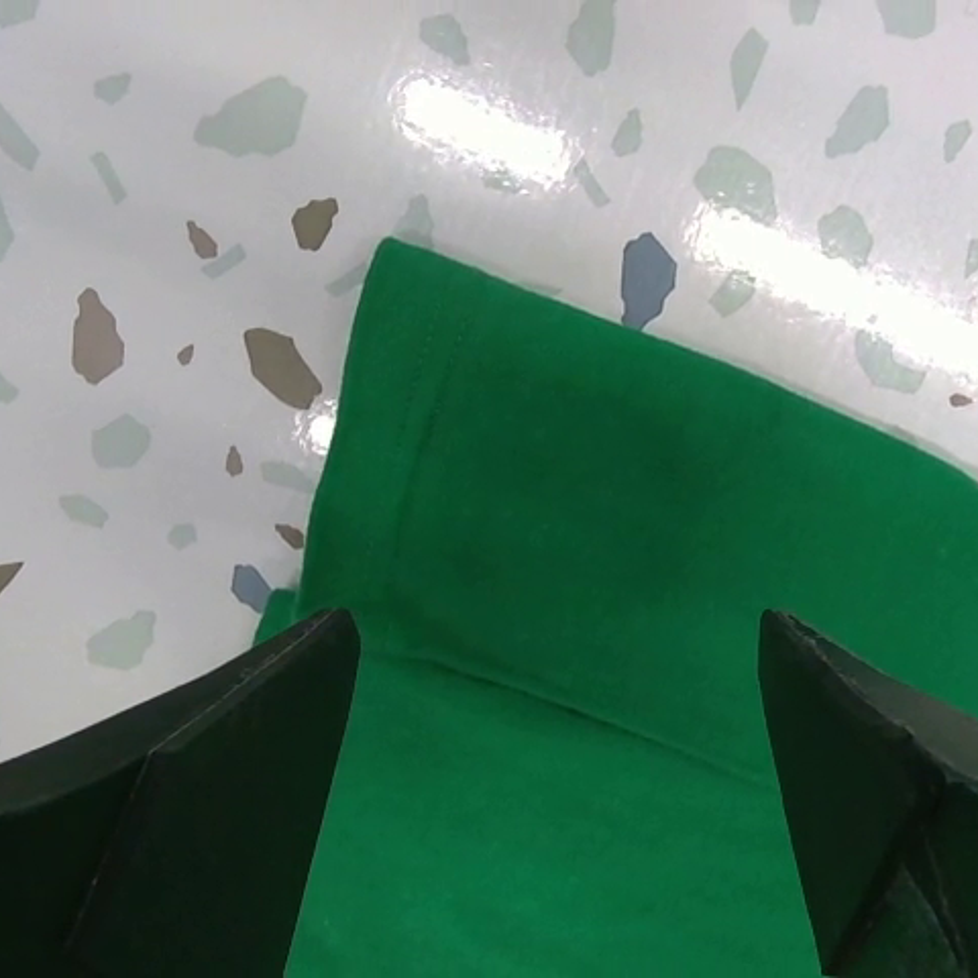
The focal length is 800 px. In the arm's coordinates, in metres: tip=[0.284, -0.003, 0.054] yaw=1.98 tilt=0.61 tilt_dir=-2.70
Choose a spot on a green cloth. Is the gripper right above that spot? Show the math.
Green cloth: at (565, 508)
Spot straight below the gripper: (564, 557)
Gap right in the image ≈ 0.000 m
Gap up in the image ≈ 0.012 m
Image right, in the arm's axes = (cos(yaw), sin(yaw)) = (cos(1.98), sin(1.98)) = (-0.398, 0.917)
Image up, in the arm's axes = (-sin(yaw), cos(yaw)) = (-0.917, -0.398)
Move = gap right × image right + gap up × image up = 0.000 × (-0.398, 0.917) + 0.012 × (-0.917, -0.398) = (-0.011, -0.005) m
Target = tip + move = (0.284, -0.003) + (-0.011, -0.005) = (0.273, -0.008) m
Distance to move = √((-0.011)² + (-0.005)²) = 0.012 m
Lined up (within 0.02 m)? 0.012 < 0.02, so yes
